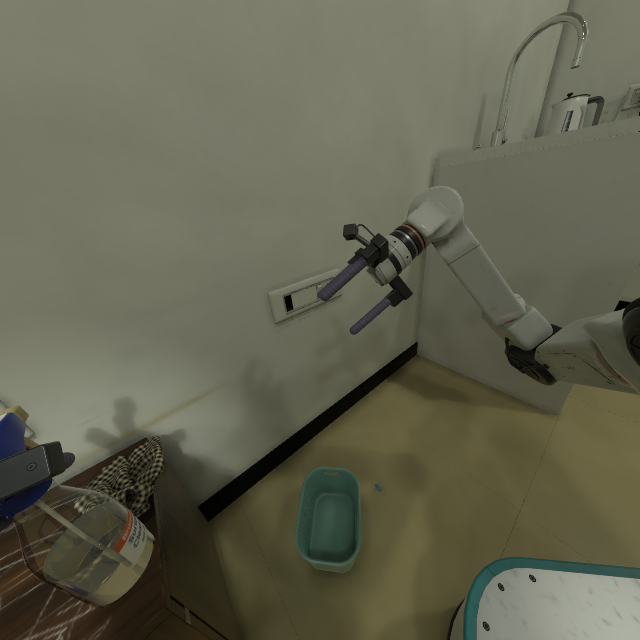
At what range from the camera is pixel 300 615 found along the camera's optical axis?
0.52m

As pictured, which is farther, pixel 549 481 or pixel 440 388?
pixel 440 388

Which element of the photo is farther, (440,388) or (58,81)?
(440,388)

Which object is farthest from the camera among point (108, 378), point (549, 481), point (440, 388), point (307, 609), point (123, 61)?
point (440, 388)

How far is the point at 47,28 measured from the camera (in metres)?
0.29

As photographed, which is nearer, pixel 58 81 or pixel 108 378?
pixel 58 81

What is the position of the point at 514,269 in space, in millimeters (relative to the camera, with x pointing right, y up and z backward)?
(683, 177, -805)

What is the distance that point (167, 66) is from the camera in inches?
14.42

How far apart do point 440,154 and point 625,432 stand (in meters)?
1.19

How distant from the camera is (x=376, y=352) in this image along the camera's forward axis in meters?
1.03

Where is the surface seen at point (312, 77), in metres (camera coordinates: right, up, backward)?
(-0.017, 0.537, -0.507)

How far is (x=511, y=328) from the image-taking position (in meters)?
0.46

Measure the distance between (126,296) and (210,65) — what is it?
1.417ft

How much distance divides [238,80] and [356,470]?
105.8cm

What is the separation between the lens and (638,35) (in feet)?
3.48

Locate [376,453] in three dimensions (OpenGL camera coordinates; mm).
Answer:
(203, -479, -823)

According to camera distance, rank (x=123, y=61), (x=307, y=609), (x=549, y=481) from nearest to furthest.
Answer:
(x=123, y=61) < (x=307, y=609) < (x=549, y=481)

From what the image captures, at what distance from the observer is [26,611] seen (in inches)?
11.49

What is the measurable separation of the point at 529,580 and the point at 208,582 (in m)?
0.58

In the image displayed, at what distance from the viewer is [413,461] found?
0.79 metres

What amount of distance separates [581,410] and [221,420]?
4.265 feet

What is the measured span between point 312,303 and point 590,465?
1.00m

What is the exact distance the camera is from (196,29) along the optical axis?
0.37 meters
